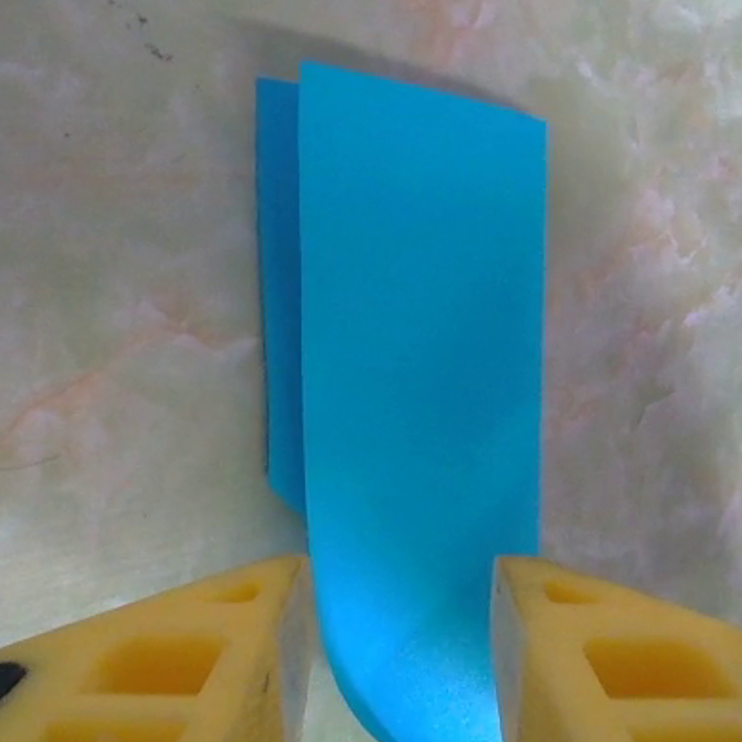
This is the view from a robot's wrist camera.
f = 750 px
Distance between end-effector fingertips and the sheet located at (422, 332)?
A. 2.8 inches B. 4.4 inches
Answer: B
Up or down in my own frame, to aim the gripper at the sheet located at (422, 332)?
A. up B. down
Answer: B
